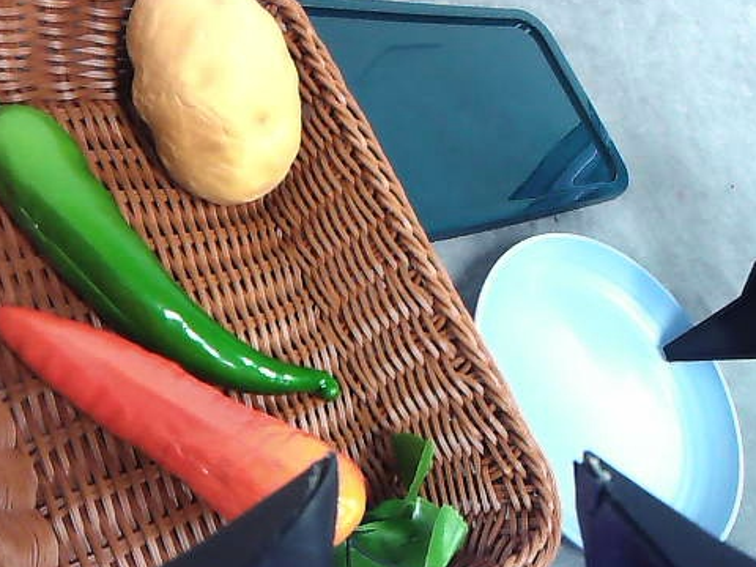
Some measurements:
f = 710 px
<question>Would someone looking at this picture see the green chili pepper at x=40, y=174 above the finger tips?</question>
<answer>Yes.</answer>
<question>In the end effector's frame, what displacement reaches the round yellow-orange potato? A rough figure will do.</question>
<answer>4 inches left, 3 inches up and 7 inches forward to reach the round yellow-orange potato.</answer>
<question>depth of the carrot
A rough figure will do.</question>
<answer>I'd estimate 10 inches.</answer>
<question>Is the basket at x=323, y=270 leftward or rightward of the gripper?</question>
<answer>Easy: left.</answer>
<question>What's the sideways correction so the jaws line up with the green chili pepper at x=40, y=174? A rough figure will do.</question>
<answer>Something like 6 inches left.</answer>
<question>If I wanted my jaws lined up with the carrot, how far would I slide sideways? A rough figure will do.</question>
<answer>About 3 inches left, I think.</answer>
